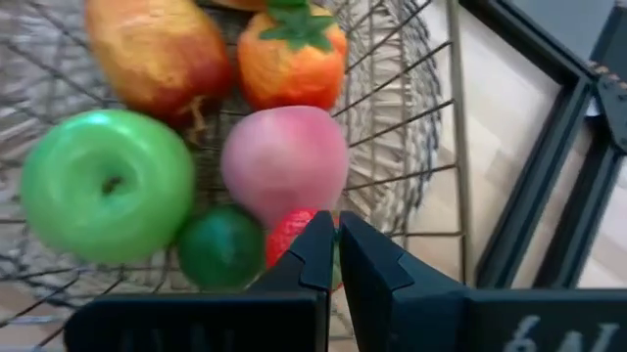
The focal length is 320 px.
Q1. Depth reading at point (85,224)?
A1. 5.5in

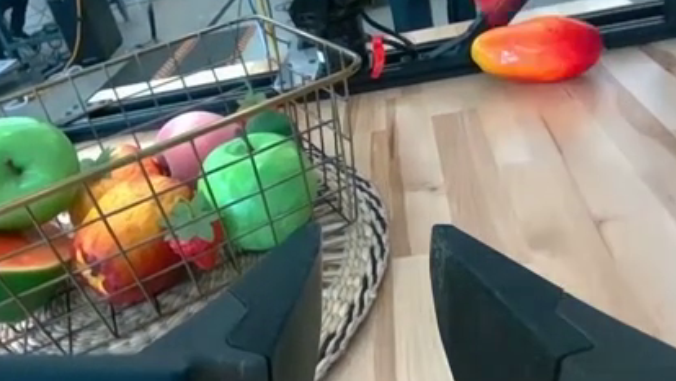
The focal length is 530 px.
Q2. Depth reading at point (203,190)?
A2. 14.0in

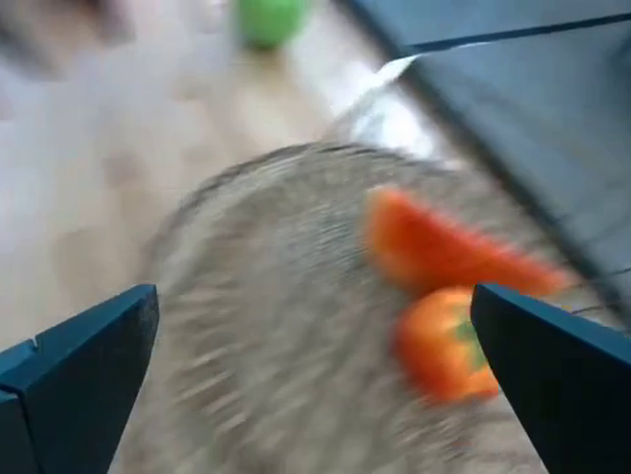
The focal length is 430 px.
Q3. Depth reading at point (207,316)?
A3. 11.4in

